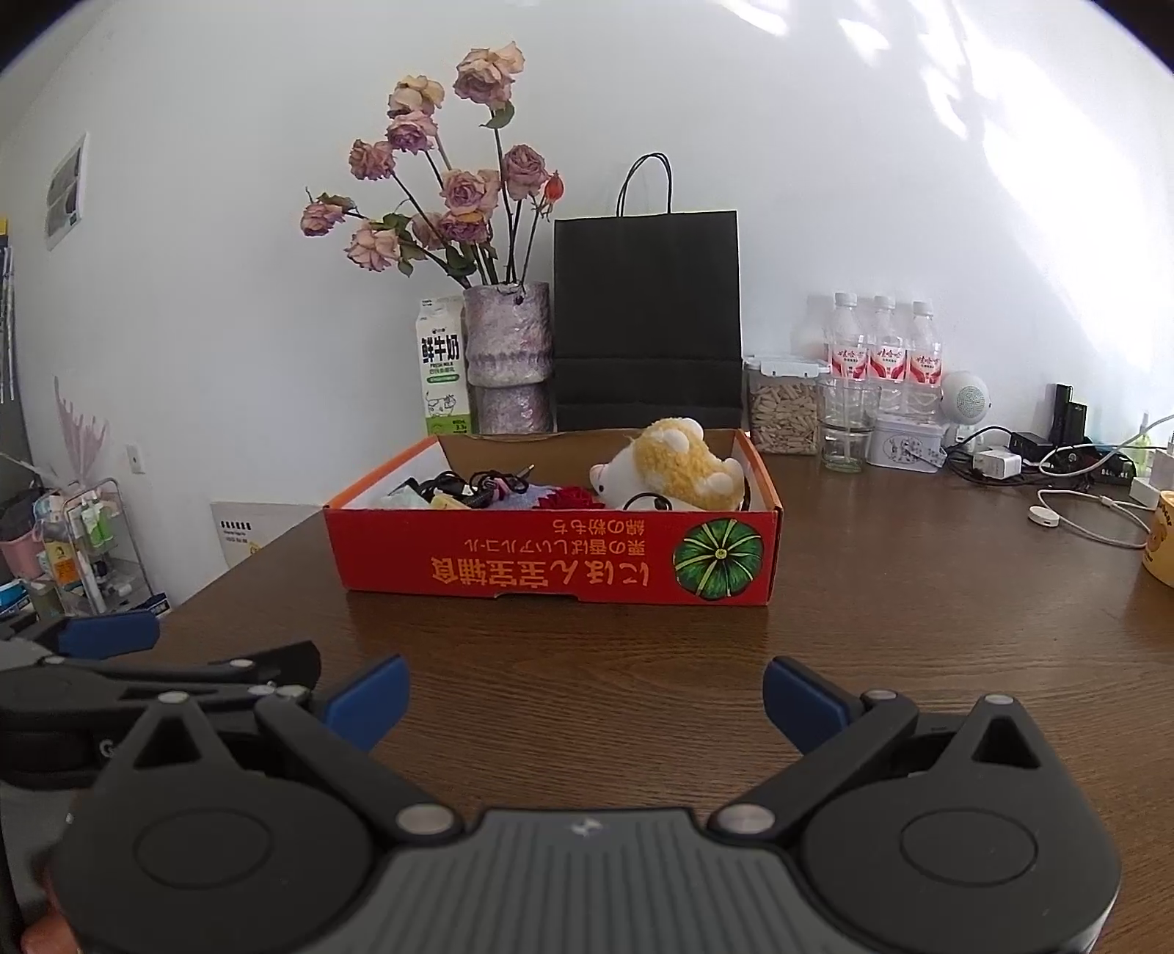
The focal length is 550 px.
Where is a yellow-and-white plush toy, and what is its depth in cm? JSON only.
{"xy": [670, 461], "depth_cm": 43.2}
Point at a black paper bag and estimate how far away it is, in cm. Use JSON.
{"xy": [646, 289], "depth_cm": 67.0}
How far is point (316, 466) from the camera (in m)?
1.037
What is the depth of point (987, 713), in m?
0.070
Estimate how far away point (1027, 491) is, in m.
0.546
